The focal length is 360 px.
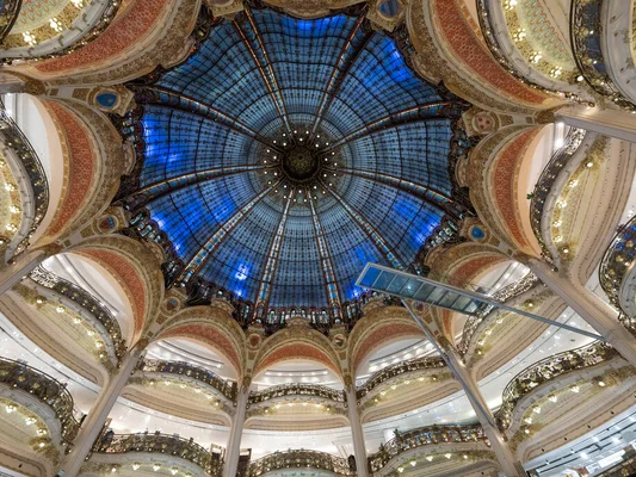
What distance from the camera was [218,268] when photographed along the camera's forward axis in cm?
2437

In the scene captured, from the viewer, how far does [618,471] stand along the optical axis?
11.8 meters

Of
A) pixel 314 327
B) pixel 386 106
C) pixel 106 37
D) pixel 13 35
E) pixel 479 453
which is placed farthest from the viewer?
pixel 314 327

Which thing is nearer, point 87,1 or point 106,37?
point 87,1

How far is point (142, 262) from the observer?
20.6m

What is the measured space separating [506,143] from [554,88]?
558 centimetres

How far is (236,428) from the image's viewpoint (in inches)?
755

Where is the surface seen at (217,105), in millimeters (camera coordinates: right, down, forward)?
(-5775, -7646, 20639)

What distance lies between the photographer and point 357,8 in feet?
51.1

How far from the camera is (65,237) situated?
16413mm

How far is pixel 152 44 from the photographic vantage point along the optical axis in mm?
14395

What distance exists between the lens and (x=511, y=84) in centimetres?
1404

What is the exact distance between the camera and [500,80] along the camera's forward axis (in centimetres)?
1419

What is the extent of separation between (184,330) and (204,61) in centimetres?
1573

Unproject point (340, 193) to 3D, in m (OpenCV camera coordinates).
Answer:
(1.52, -3.03, 24.61)

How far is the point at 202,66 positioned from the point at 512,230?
57.8 feet

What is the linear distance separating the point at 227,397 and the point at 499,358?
1548cm

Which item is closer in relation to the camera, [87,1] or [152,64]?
[87,1]

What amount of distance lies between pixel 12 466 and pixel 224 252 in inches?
568

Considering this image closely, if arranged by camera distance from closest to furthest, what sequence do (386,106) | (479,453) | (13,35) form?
(13,35), (479,453), (386,106)

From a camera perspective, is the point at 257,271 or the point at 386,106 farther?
the point at 257,271

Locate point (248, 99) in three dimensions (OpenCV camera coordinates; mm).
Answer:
(-4041, -8085, 20944)

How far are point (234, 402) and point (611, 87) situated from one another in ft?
70.3
